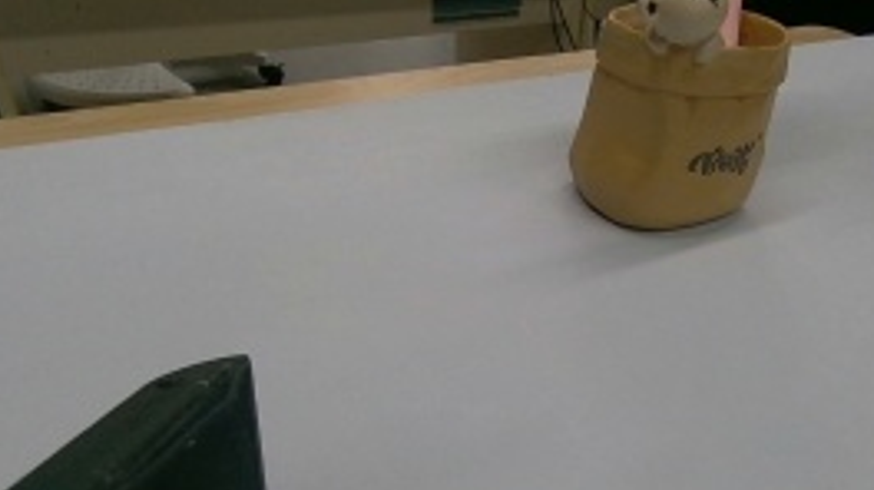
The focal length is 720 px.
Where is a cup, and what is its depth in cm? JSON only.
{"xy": [680, 130], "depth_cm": 28.3}
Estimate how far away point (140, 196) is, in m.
0.306
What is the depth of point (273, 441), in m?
0.203
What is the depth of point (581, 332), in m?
0.253
